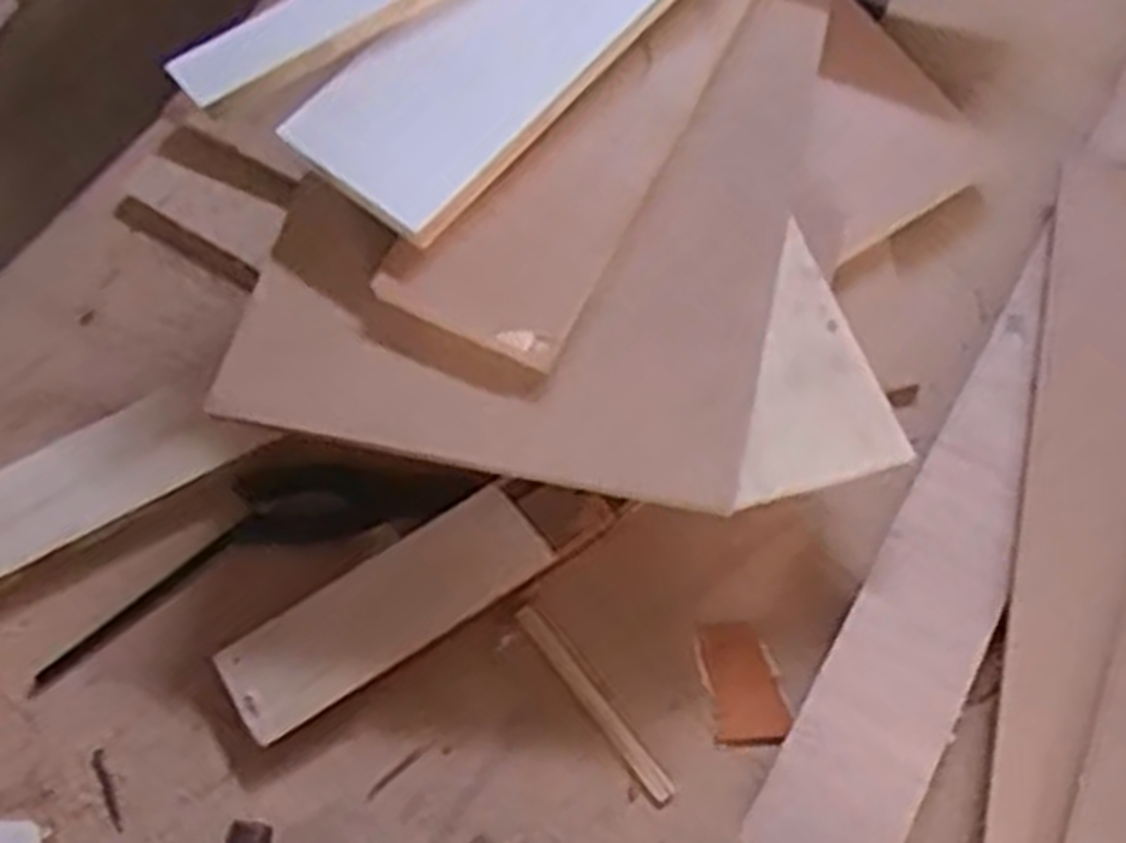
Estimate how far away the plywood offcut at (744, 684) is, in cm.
71.4
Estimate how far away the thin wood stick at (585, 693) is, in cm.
70.8
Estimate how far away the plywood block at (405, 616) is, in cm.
71.9
